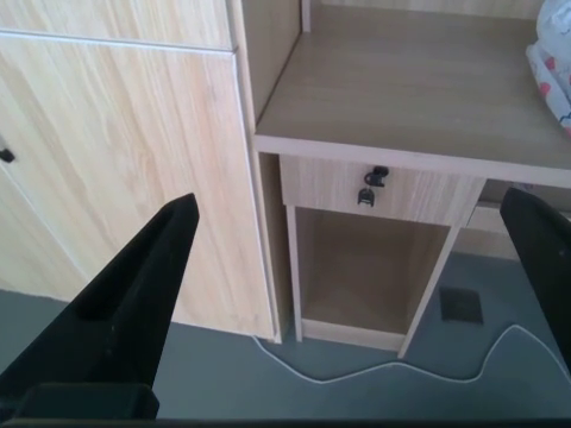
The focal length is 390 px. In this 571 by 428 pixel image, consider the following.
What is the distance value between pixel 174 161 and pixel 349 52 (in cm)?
35.3

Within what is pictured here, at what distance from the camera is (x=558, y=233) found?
9.9 centimetres

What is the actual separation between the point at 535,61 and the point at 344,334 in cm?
73.0

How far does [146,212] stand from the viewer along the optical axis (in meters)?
0.702

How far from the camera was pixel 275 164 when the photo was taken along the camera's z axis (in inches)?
25.44

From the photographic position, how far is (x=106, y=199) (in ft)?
2.309

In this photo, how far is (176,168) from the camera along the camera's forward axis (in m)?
0.609

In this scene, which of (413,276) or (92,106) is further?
(413,276)

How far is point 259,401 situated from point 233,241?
484 mm

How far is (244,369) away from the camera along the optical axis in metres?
1.016

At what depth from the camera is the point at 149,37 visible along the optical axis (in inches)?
18.30

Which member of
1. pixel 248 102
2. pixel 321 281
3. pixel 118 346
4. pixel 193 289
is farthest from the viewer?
pixel 321 281

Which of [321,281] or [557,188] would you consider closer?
[557,188]

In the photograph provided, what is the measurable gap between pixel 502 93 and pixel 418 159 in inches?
8.50

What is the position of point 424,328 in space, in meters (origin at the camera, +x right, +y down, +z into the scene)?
(0.386, 0.320, 1.052)

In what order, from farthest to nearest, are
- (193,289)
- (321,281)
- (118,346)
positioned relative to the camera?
(321,281), (193,289), (118,346)

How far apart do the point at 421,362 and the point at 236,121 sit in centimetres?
81.8

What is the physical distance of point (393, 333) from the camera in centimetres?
94.0

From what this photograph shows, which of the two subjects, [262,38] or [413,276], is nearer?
[262,38]

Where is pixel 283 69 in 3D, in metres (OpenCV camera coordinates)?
(-0.001, -0.237, 0.649)

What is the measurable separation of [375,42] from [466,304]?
0.778 metres

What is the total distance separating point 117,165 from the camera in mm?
633

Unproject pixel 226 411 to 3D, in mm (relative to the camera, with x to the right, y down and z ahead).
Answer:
(-140, 483, 950)
